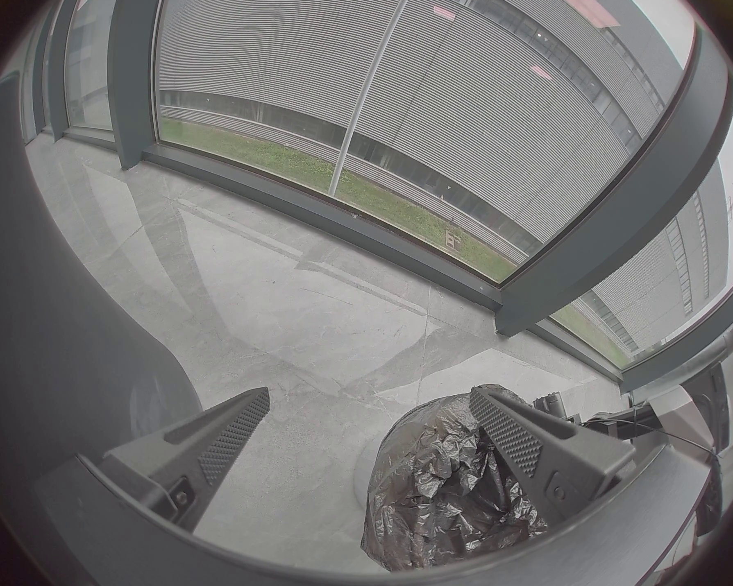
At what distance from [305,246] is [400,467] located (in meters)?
0.496

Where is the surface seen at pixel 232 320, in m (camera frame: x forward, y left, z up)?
(0.366, 0.257, -0.053)

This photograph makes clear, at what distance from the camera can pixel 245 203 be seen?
20.83 inches

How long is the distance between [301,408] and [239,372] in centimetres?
12.5

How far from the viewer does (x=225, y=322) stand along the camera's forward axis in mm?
358

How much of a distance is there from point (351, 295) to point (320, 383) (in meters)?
0.211

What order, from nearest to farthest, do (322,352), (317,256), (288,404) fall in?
1. (288,404)
2. (322,352)
3. (317,256)

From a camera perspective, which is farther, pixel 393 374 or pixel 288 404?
pixel 393 374

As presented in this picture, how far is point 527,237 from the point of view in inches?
19.64

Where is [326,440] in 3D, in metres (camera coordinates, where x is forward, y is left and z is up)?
(0.316, 0.067, -0.251)

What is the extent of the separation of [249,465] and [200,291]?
0.333 m

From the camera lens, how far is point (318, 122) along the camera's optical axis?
0.411m

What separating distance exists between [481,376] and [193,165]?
3.407 feet

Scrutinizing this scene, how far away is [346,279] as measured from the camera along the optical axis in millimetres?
515

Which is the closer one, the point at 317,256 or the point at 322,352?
the point at 322,352

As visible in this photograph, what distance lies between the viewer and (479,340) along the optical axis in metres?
0.562

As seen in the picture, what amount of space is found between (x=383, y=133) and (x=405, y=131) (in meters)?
0.050

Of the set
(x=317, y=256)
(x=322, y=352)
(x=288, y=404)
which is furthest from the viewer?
(x=317, y=256)

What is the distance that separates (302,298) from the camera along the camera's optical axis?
447mm

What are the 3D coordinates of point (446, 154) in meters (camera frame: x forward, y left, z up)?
(0.406, -0.181, 0.310)

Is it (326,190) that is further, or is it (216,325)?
(326,190)

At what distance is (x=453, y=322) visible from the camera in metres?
0.565

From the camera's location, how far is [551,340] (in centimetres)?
67.4
